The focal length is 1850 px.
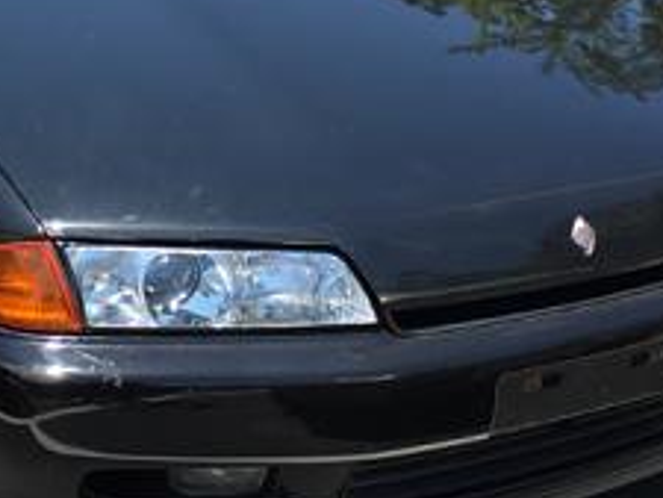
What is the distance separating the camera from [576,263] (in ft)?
9.78

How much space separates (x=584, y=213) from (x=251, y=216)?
55 cm

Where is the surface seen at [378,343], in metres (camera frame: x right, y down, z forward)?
(0.07, 0.14, 2.84)

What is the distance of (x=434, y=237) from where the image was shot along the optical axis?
9.51 feet

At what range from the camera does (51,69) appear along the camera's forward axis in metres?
3.17

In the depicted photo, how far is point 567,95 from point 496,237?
0.46 metres

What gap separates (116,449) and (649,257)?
93cm

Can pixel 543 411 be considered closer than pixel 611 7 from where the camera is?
Yes

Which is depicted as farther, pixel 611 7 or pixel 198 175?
pixel 611 7

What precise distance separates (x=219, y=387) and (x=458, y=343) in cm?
39

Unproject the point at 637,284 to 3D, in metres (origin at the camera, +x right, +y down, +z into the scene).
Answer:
(0.50, 0.06, 3.08)

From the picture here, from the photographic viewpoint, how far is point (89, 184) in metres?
2.88

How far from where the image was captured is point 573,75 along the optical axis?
3.37 m

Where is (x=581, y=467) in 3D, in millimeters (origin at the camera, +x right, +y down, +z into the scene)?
(410, 357, 3146)

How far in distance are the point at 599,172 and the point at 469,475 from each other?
537 millimetres

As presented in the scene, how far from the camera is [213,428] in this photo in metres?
2.78

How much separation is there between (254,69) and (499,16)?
0.57 metres

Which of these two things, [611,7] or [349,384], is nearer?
[349,384]

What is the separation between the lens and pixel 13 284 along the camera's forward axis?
279 centimetres

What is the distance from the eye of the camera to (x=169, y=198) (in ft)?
9.40

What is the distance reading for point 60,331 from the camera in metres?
2.77
